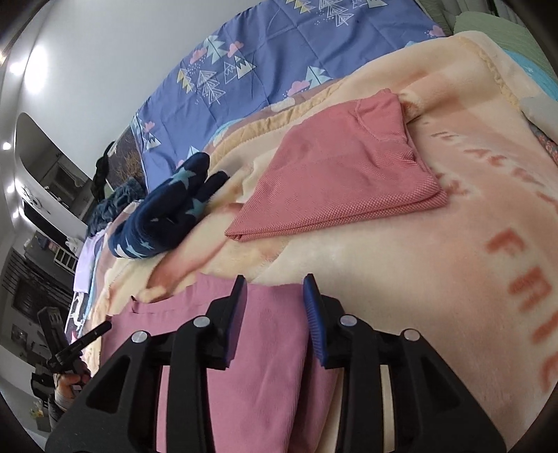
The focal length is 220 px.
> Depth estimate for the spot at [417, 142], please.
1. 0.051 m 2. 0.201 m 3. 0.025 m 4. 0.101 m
2
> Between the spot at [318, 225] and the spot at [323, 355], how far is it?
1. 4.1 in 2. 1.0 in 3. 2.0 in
1
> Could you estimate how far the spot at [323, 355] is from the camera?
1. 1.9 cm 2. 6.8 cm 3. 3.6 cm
2
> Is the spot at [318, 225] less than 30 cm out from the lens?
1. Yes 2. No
1
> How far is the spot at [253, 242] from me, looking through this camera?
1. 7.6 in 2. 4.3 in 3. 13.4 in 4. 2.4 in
1
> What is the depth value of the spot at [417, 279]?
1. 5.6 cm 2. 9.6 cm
2
